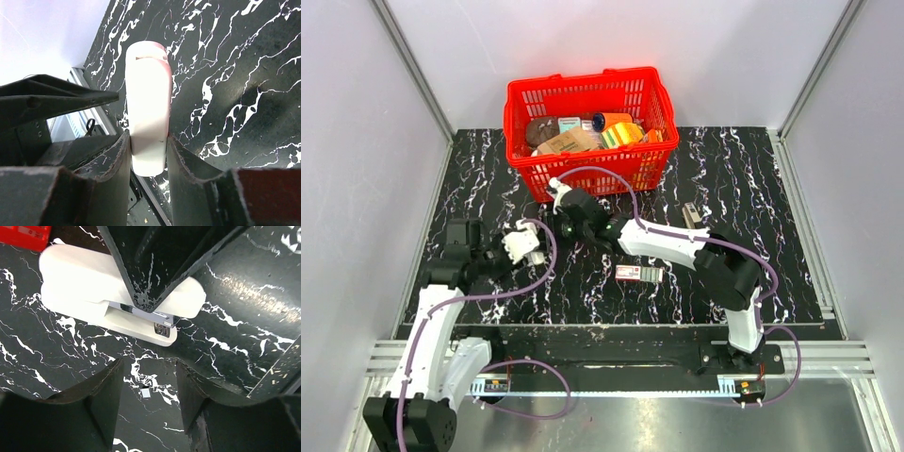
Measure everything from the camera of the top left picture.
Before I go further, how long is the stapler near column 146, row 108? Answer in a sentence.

I'd say 103 mm.

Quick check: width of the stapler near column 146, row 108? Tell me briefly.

Roughly 28 mm.

